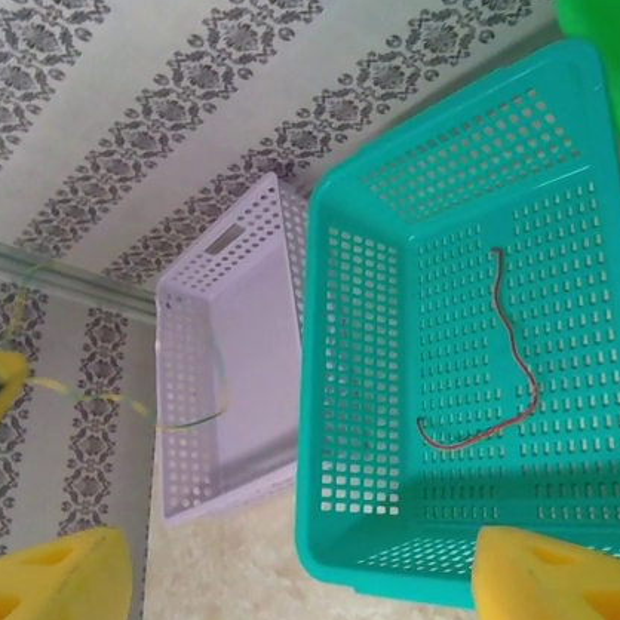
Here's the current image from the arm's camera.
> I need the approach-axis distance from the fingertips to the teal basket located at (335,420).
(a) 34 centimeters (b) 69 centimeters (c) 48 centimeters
(a) 34 centimeters
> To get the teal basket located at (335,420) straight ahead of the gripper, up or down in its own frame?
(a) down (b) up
(a) down
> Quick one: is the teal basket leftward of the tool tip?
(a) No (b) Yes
(a) No
